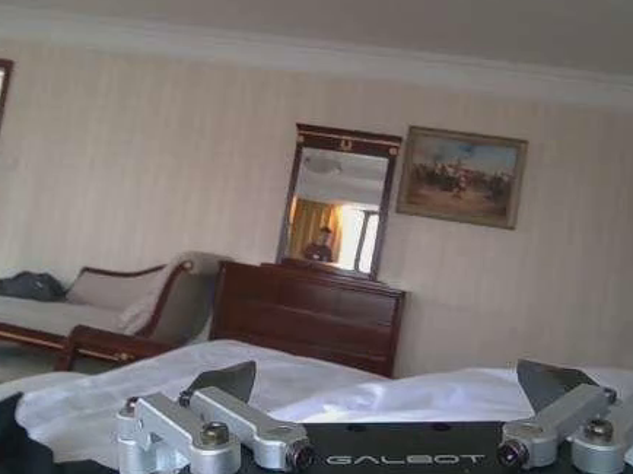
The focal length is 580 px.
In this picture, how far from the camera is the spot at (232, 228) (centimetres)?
390.9

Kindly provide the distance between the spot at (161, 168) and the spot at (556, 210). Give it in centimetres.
264.0

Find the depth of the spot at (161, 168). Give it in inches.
159.0

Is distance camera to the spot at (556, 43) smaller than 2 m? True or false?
False.

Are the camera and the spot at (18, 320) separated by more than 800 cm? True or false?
False.

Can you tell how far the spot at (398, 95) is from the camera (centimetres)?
376.1

